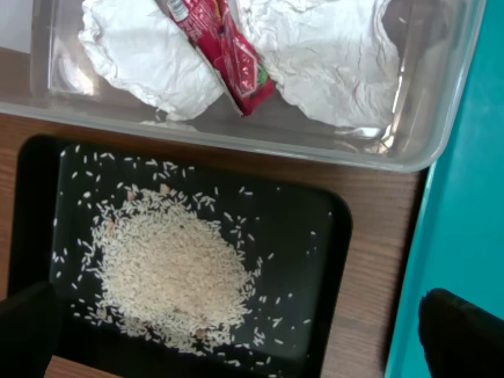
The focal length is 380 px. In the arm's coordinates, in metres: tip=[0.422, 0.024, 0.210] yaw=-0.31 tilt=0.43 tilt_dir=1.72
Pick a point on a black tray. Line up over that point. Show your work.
Black tray: pixel (38, 216)
Spot straight below the gripper: (293, 192)
Offset right in the picture ≈ -0.225 m
Offset up in the picture ≈ -0.029 m
Picture right, in the arm's axes = (cos(yaw), sin(yaw)) = (cos(-0.31), sin(-0.31)) = (0.952, -0.305)
Picture up, in the arm's axes = (-sin(yaw), cos(yaw)) = (0.305, 0.952)
Move = offset right * picture right + offset up * picture up = -0.225 * (0.952, -0.305) + (-0.029) * (0.305, 0.952) = (-0.223, 0.041) m
Goal = tip + move = (0.422, 0.024) + (-0.223, 0.041) = (0.199, 0.065) m
Length of the move = sqrt((-0.223)^2 + 0.041^2) = 0.227 m
Lined up already (within 0.02 m)? 0.227 >= 0.02, so no
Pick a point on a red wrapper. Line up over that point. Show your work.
Red wrapper: pixel (217, 41)
Spot straight below the gripper: (293, 192)
Offset right in the picture ≈ -0.053 m
Offset up in the picture ≈ 0.111 m
Picture right, in the arm's axes = (cos(yaw), sin(yaw)) = (cos(-0.31), sin(-0.31)) = (0.952, -0.305)
Picture up, in the arm's axes = (-sin(yaw), cos(yaw)) = (0.305, 0.952)
Move = offset right * picture right + offset up * picture up = -0.053 * (0.952, -0.305) + 0.111 * (0.305, 0.952) = (-0.017, 0.122) m
Goal = tip + move = (0.422, 0.024) + (-0.017, 0.122) = (0.405, 0.146) m
Length of the move = sqrt((-0.017)^2 + 0.122^2) = 0.123 m
Lined up already (within 0.02 m)? 0.123 >= 0.02, so no
